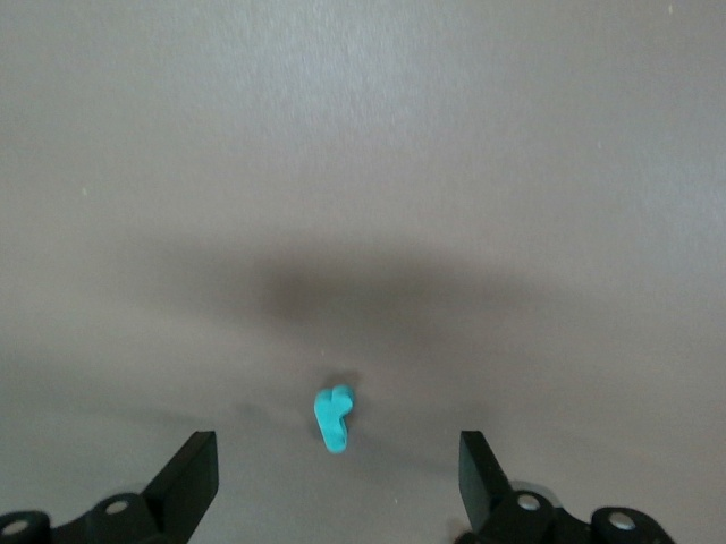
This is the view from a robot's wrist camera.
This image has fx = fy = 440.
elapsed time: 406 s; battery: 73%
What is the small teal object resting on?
The small teal object is on a plain grey surface.

From the viewpoint of this shot, is the surface at (601, 119) under 8 cm away?
No

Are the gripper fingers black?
Yes, they're black.

Guess how far the table at (363, 169) is from the lens. Give it in cm.
16.2

Give the depth of the surface at (250, 78) relative to the camera. Give it in cm.
15.3

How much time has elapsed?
The elapsed time is 406 s.

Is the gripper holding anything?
No, the gripper isn't holding anything.

